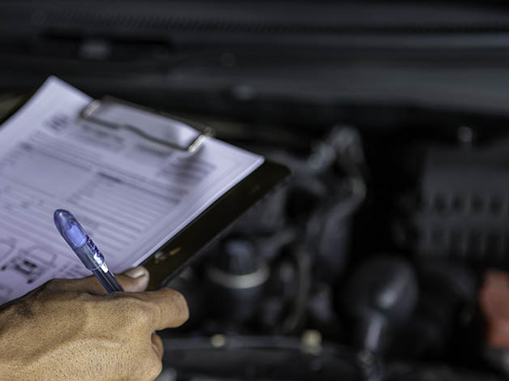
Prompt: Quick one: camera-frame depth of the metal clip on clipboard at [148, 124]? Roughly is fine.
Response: 26 in

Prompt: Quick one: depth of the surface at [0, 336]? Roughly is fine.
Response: 20 in

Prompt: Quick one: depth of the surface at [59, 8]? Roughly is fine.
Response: 37 in

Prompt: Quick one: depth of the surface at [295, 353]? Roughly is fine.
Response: 30 in

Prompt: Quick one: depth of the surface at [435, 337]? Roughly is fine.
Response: 32 in

